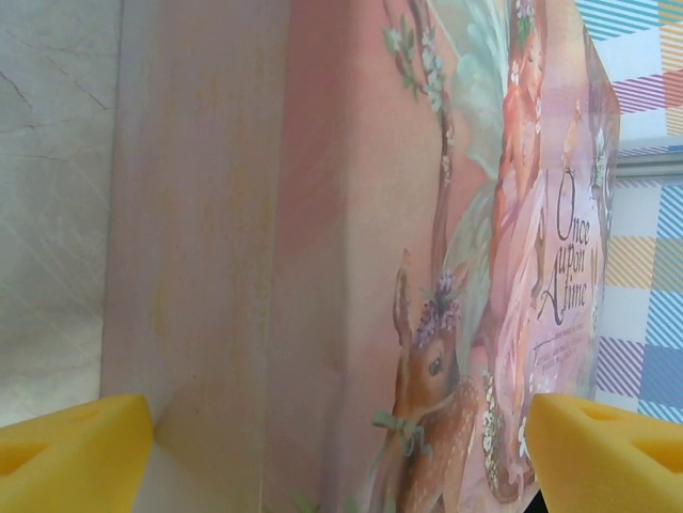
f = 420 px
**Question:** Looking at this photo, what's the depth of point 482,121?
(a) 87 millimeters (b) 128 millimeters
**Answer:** (a)

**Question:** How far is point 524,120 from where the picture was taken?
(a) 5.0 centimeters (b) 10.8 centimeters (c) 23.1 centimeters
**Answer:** (b)

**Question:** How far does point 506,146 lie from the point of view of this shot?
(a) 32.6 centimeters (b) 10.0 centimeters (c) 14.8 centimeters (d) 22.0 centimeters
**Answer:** (b)

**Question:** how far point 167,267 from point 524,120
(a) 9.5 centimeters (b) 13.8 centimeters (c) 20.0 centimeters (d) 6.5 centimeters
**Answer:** (a)

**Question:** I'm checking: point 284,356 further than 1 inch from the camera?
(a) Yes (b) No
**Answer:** (a)

